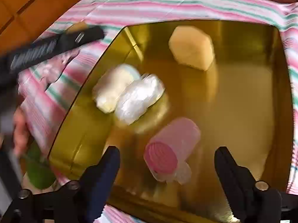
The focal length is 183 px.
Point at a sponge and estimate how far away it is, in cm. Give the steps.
Position in the image: (192, 50)
Edges: (169, 40), (215, 54)
Span in pixels = sqrt((215 - 169)^2 + (54 - 40)^2) = 48 px
Real span ≈ 6.9 cm
Depth = focal length * real span / span in pixels = 183 * 6.9 / 48 = 26.3 cm
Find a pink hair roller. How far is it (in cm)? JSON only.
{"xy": [171, 148], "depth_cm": 14.5}
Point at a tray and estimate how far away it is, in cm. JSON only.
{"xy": [226, 221], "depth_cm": 14.8}
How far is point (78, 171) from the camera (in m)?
0.222
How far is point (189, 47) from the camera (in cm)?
23.9
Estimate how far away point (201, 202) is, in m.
0.169
